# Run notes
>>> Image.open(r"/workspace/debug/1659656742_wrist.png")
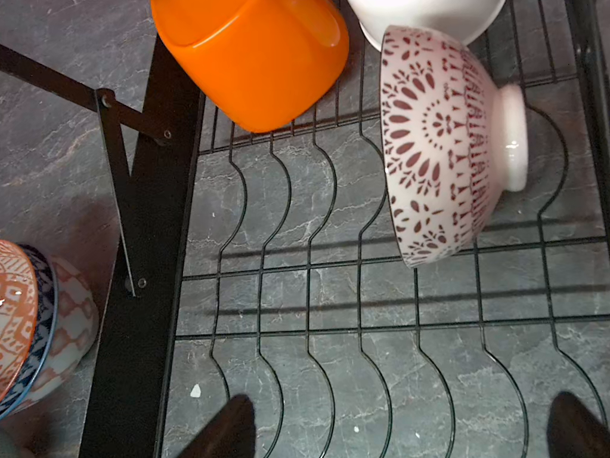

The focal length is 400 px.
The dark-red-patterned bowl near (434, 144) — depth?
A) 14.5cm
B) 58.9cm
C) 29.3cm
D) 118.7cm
A
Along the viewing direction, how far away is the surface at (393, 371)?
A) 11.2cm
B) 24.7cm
B
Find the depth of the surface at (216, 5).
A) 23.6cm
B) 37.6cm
A
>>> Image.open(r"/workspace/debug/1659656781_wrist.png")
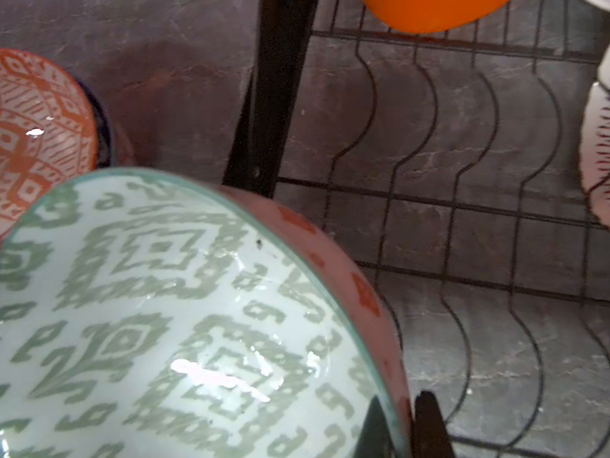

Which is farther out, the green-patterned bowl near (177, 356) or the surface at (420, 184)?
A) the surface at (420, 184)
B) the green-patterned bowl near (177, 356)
A
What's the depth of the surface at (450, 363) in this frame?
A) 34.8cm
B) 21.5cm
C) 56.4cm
B
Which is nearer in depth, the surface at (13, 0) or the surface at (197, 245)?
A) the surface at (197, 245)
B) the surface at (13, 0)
A
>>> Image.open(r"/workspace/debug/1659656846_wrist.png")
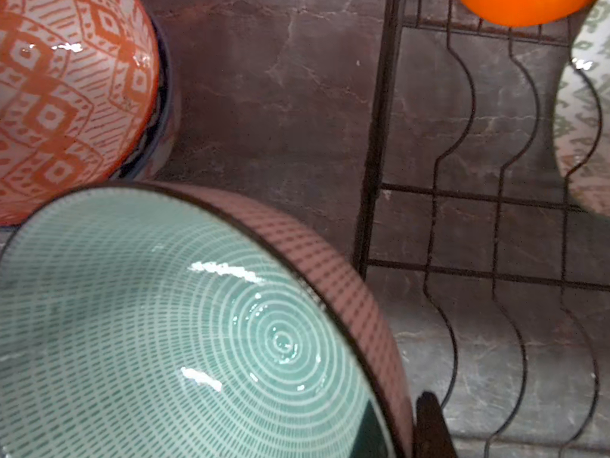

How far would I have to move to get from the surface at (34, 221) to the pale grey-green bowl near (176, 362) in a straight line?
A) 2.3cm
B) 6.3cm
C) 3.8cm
B
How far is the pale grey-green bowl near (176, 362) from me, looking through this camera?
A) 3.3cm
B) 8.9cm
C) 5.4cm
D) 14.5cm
D
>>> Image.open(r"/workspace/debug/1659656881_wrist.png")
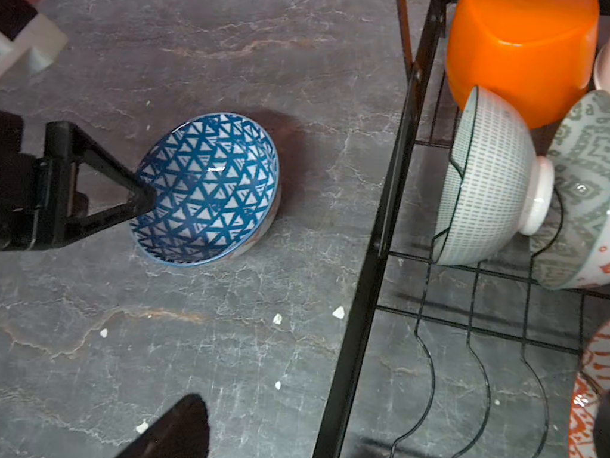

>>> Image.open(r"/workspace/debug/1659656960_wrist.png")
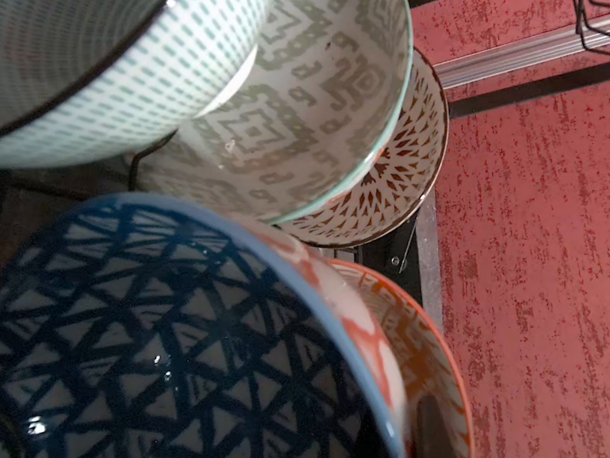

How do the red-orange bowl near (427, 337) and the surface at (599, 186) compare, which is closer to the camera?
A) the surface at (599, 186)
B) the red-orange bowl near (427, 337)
B
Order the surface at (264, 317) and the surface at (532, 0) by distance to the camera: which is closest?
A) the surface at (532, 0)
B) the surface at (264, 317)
B
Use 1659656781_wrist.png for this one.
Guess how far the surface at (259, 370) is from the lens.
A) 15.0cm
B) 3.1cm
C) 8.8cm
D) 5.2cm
A
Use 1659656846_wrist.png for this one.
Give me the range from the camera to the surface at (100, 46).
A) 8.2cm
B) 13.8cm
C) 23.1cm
C
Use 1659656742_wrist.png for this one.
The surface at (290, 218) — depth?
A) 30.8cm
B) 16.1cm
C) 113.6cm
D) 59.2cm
A
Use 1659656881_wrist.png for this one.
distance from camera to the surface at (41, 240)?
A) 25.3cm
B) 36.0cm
A
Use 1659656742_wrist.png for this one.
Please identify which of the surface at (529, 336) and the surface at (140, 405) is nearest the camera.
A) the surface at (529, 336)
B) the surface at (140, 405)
A
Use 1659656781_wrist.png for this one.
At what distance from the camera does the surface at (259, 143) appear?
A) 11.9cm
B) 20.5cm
B
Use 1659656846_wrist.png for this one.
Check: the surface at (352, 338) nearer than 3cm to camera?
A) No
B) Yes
A
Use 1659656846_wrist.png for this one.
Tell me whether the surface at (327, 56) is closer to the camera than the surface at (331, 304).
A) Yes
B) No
B
